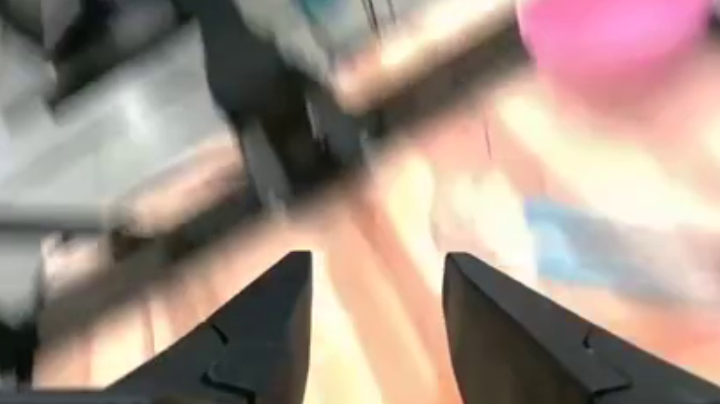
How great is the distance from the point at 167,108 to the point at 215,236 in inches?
99.32

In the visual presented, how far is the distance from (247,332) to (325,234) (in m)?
0.484

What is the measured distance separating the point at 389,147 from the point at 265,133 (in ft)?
0.424

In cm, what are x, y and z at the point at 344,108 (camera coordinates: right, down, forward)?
(-1.7, -10.3, 63.2)

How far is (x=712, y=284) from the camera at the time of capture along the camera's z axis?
15.30 inches

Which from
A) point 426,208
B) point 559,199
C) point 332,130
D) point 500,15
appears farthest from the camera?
point 500,15

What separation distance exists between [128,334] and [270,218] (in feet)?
0.598

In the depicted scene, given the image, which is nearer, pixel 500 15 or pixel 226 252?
pixel 226 252

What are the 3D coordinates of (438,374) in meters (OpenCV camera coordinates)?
(0.055, 0.122, 0.420)

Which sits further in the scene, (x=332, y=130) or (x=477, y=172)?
(x=332, y=130)

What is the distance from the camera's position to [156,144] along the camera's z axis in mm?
2716

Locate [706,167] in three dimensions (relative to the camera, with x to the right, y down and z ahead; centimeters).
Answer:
(25.8, -2.6, 44.4)

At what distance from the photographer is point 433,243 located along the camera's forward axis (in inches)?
19.62

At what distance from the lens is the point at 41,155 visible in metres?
3.118

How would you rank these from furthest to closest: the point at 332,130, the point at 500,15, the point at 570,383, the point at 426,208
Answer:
the point at 500,15
the point at 332,130
the point at 426,208
the point at 570,383

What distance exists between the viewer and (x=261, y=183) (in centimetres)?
61.8

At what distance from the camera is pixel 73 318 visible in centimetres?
60.2

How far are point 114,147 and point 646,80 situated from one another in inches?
109.90

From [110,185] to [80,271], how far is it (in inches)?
84.80

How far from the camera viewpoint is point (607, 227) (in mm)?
445

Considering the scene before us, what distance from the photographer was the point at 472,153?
549mm

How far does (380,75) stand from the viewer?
685mm

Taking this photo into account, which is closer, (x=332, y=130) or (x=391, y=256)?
(x=391, y=256)
